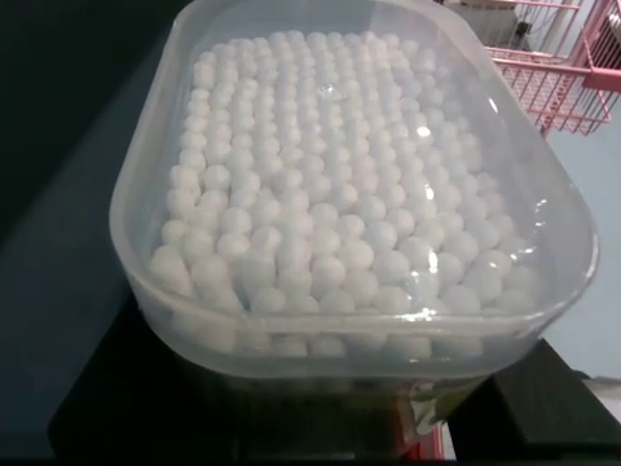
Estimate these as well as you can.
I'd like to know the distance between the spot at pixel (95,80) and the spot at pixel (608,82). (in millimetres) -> ~773 mm
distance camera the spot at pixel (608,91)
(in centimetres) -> ~72.5 cm
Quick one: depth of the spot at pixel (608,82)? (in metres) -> ~0.705 m
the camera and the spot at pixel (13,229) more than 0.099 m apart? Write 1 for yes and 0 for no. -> 1
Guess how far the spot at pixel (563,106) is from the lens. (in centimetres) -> ~78.0 cm
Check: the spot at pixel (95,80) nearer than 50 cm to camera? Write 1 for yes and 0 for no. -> 1
